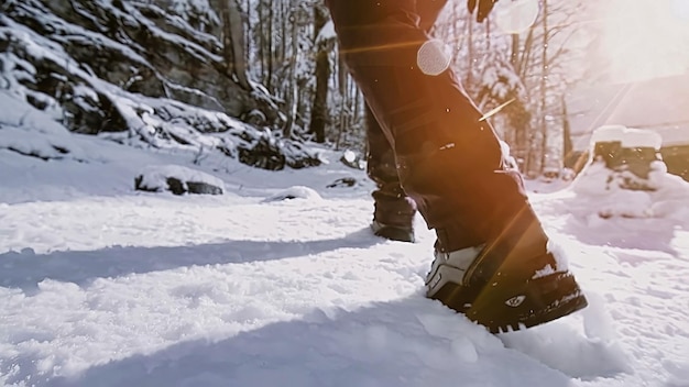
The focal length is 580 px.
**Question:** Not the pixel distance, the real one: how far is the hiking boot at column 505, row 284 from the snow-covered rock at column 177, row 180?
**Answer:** 2.4 m

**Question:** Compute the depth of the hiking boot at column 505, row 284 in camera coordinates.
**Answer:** 1.0 m

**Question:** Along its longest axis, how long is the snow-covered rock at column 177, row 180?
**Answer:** 0.5 m

